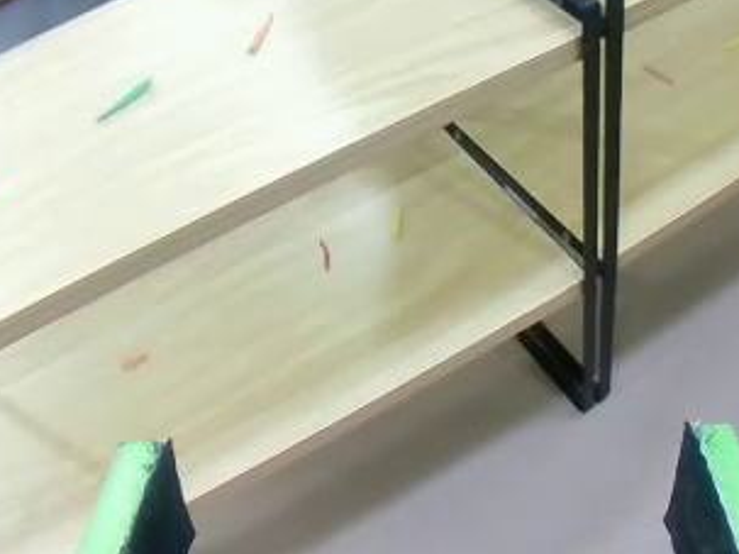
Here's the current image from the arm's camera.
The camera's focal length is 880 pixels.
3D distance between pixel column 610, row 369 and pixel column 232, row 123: 349 mm
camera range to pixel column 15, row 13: 2446 mm
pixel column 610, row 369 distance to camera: 612 mm
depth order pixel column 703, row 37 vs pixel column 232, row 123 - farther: Pixel column 703, row 37
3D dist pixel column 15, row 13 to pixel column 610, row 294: 2402 mm
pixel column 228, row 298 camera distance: 568 mm
